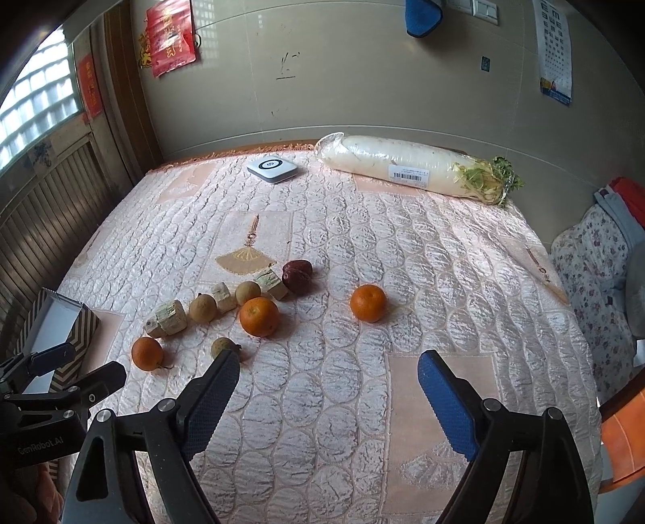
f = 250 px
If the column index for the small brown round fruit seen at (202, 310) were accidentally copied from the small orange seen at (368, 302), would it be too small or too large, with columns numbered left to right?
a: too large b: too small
a
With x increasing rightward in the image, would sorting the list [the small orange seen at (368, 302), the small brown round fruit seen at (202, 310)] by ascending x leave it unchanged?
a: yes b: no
b
